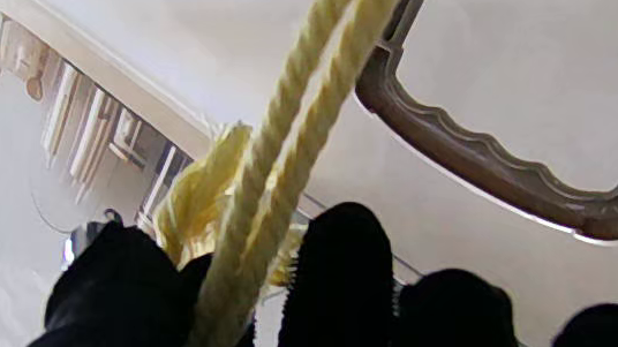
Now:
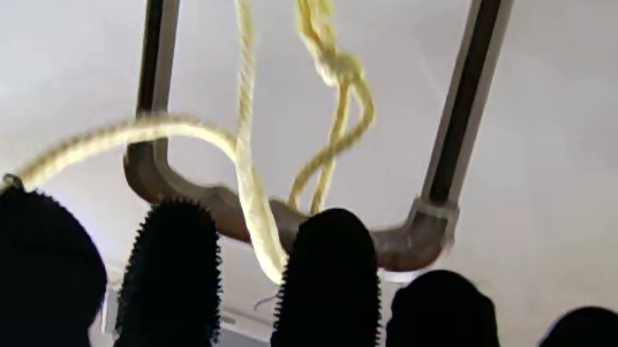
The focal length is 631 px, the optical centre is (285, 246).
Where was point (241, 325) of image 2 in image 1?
hidden
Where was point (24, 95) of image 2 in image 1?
out of view
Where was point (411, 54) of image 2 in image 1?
out of view
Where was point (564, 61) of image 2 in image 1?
out of view
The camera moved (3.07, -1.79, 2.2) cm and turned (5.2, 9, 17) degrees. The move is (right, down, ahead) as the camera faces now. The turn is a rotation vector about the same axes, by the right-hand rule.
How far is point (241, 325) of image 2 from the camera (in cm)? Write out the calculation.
Same point in image 1: hidden, so can't triangulate
Depth ≈ 51.1 cm
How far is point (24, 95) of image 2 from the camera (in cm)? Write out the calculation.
Same point in image 1: out of view, so can't triangulate
Depth ≈ 55.5 cm
